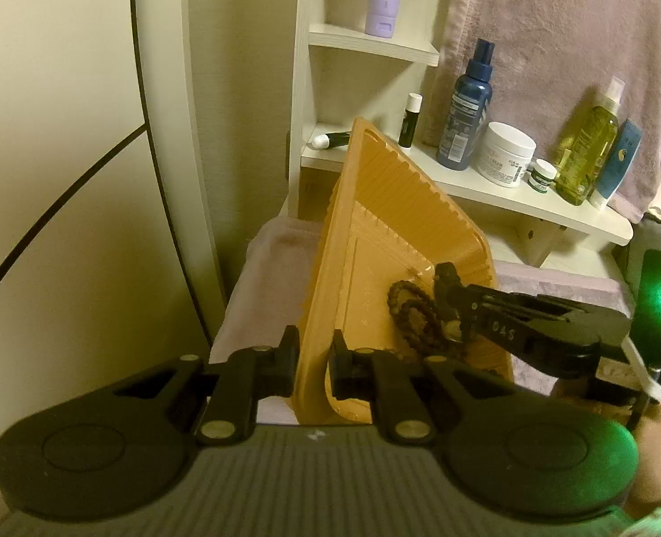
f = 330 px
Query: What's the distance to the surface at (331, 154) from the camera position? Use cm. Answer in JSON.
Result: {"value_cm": 33.5}
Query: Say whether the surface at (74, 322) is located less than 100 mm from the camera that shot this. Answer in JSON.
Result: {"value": false}
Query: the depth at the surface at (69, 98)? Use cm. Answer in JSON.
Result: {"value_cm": 21.1}
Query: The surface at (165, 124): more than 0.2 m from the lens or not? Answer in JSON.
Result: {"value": true}
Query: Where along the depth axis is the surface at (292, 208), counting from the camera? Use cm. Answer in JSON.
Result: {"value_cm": 38.1}
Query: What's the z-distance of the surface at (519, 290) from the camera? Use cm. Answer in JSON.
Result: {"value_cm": 36.3}
